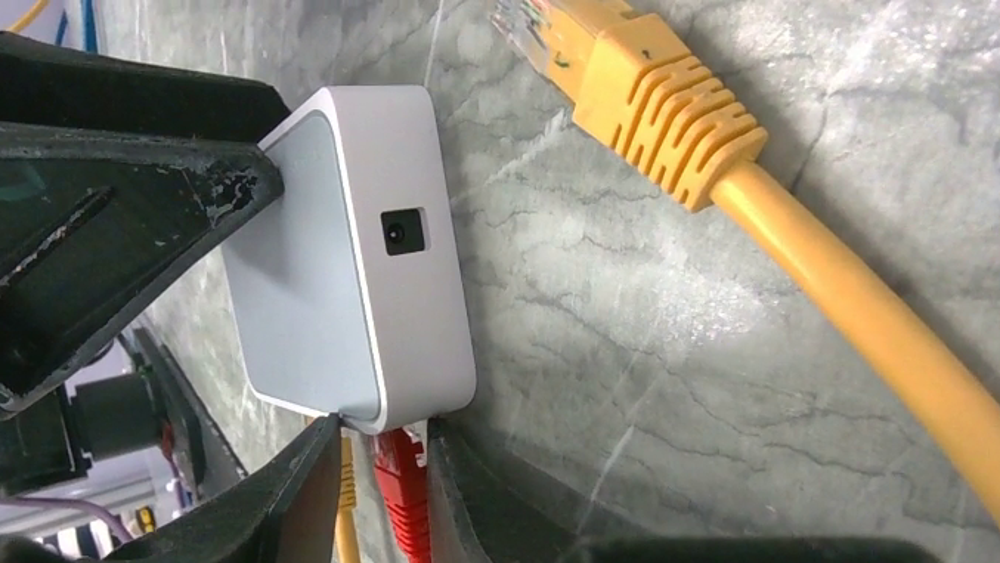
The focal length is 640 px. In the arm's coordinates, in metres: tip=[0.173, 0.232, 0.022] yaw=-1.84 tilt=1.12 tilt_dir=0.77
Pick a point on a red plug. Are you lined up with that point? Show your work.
Red plug: at (398, 451)
Going straight down, the gripper lands at: (382, 432)
Offset right in the picture ≈ 0.008 m
Offset up in the picture ≈ 0.000 m
Picture right, in the arm's axes = (cos(yaw), sin(yaw)) = (cos(-1.84), sin(-1.84)) = (-0.266, -0.964)
Picture up, in the arm's axes = (-sin(yaw), cos(yaw)) = (0.964, -0.266)
Move = offset right · picture right + offset up · picture up = 0.008 · (-0.266, -0.964) + 0.000 · (0.964, -0.266) = (-0.002, -0.008) m
New position = tip + move = (0.173, 0.232) + (-0.002, -0.008) = (0.171, 0.224) m
Distance to move = √((-0.002)² + (-0.008)²) = 0.008 m
Lined up (within 0.02 m)? 0.008 < 0.02, so yes
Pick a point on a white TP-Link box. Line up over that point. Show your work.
White TP-Link box: at (341, 259)
Going straight down, the gripper lands at: (382, 432)
Offset right in the picture ≈ 0.002 m
Offset up in the picture ≈ 0.043 m
Picture right, in the arm's axes = (cos(yaw), sin(yaw)) = (cos(-1.84), sin(-1.84)) = (-0.266, -0.964)
Picture up, in the arm's axes = (-sin(yaw), cos(yaw)) = (0.964, -0.266)
Move = offset right · picture right + offset up · picture up = 0.002 · (-0.266, -0.964) + 0.043 · (0.964, -0.266) = (0.041, -0.013) m
New position = tip + move = (0.173, 0.232) + (0.041, -0.013) = (0.214, 0.219) m
Distance to move = √(0.041² + (-0.013)²) = 0.043 m
Already lined up (within 0.02 m)? 0.043 ≥ 0.02, so no
